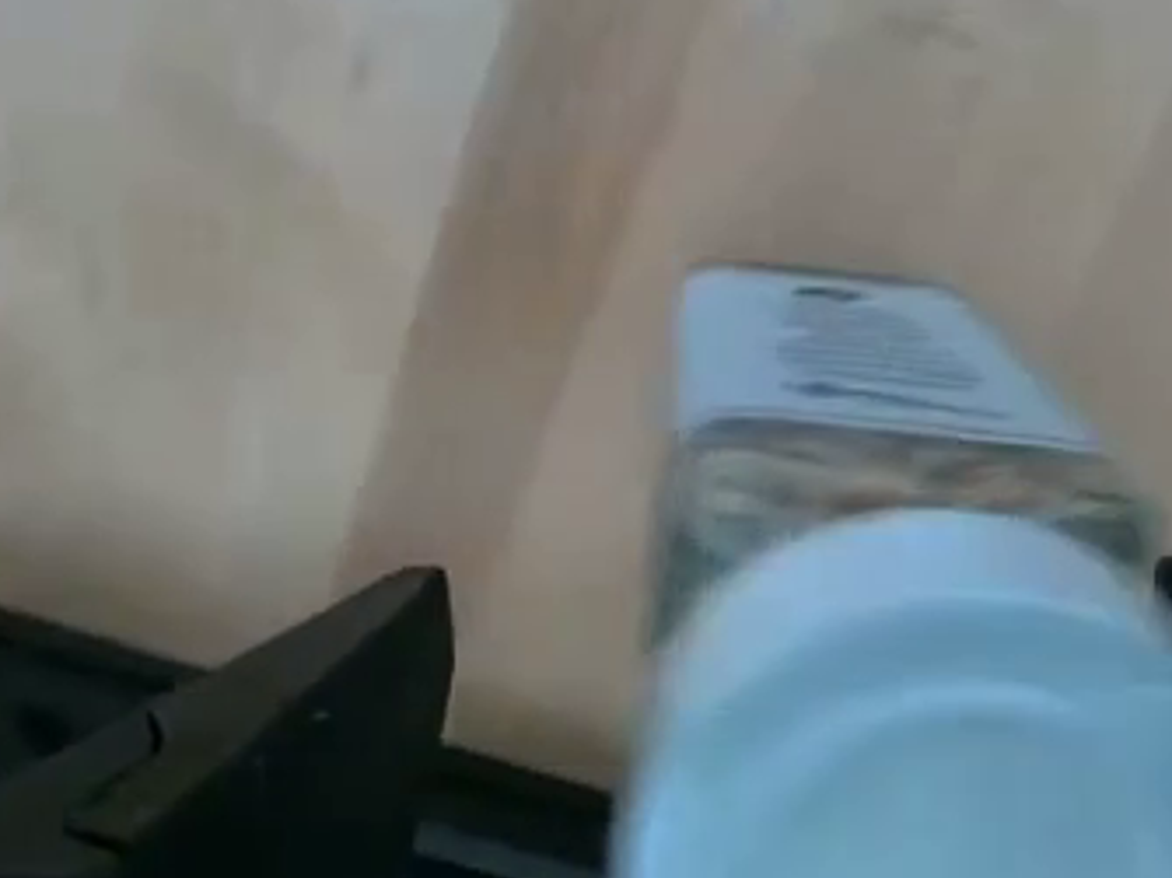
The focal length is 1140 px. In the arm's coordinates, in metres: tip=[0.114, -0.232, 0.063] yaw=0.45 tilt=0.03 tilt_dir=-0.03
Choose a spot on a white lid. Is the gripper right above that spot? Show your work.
White lid: at (939, 739)
Spot straight below the gripper: (792, 598)
Gap right in the picture ≈ 0.005 m
Gap up in the picture ≈ 0.014 m, ignoring height (the point only appears below the landing spot because of the viewpoint)
Picture right, in the arm's axes = (cos(yaw), sin(yaw)) = (cos(0.45), sin(0.45)) = (0.900, 0.435)
Picture up, in the arm's axes = (-sin(yaw), cos(yaw)) = (-0.435, 0.900)
Move = gap right × picture right + gap up × picture up = 0.005 × (0.900, 0.435) + 0.014 × (-0.435, 0.900) = (-0.002, 0.015) m
Goal = tip + move = (0.114, -0.232) + (-0.002, 0.015) = (0.112, -0.217) m
Distance to move = √((-0.002)² + 0.015²) = 0.015 m
Lined up (within 0.02 m)? 0.015 < 0.02, so yes
